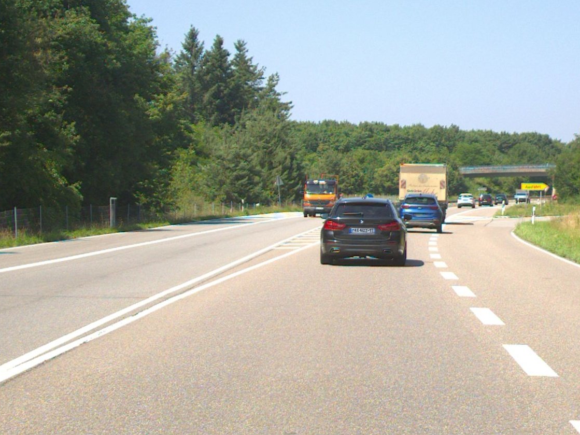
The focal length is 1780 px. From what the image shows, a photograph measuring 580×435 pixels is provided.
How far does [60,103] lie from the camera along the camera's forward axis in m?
77.8

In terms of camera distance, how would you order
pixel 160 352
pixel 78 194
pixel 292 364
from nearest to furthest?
pixel 292 364
pixel 160 352
pixel 78 194

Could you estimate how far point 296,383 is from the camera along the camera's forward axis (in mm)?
14111

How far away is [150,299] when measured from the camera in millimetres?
24617

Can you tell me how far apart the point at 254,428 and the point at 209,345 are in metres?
6.03

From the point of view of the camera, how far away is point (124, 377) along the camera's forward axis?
14444 mm

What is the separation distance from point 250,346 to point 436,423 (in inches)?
226

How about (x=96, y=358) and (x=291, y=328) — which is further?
(x=291, y=328)

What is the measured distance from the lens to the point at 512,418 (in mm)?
11977

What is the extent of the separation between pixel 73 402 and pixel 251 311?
32.2 ft

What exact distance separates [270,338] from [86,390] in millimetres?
5024

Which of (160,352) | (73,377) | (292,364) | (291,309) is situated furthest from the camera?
(291,309)

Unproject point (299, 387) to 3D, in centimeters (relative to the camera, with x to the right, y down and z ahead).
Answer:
(8, 130, 1372)

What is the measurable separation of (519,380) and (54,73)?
55949 mm

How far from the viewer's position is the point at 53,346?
1715cm

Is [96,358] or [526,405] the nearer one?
[526,405]

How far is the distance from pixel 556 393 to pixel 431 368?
6.14 feet

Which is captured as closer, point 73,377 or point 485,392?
point 485,392

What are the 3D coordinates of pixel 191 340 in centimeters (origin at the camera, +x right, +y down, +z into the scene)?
(-100, 124, 1806)

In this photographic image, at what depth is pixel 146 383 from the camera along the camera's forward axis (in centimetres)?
1405

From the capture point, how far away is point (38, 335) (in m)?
18.4

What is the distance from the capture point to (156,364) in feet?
51.0

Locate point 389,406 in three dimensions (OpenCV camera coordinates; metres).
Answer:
(0.70, 1.33, 12.57)
